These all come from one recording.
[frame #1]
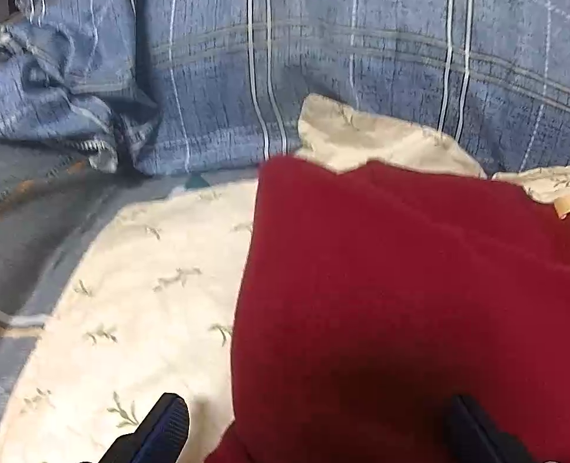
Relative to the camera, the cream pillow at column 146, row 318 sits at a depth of 6.3 inches.
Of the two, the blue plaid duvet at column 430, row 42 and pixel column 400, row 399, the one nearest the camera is pixel column 400, row 399.
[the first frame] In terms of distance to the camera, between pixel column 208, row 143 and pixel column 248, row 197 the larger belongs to pixel column 208, row 143.
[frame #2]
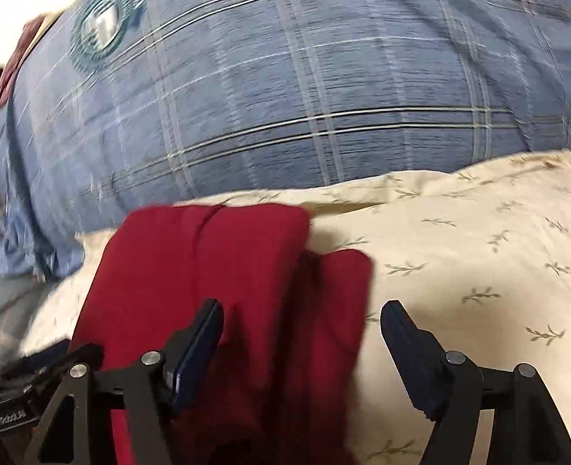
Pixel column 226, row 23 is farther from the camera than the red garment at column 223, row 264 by 2.2 inches.
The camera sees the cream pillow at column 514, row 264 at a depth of 5.2 inches.
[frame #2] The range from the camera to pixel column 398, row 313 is 3.8 inches.
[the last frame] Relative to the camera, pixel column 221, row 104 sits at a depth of 9.6 inches.
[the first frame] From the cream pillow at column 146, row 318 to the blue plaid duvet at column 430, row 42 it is 9.9 inches.
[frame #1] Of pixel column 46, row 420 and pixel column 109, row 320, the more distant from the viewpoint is pixel column 109, row 320.
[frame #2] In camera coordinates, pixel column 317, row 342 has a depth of 5.2 inches.
